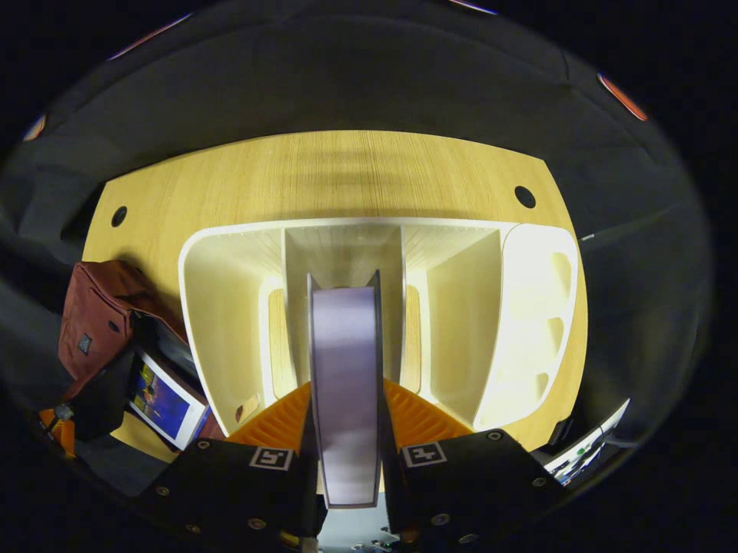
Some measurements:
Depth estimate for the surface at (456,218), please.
367 millimeters
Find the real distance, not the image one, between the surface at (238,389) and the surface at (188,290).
145 millimeters
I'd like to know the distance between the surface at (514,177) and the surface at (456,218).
215 millimeters
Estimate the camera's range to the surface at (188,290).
153 millimeters
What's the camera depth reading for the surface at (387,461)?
68 millimeters
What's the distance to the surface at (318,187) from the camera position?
355 millimeters
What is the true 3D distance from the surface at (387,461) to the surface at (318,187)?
382 millimeters
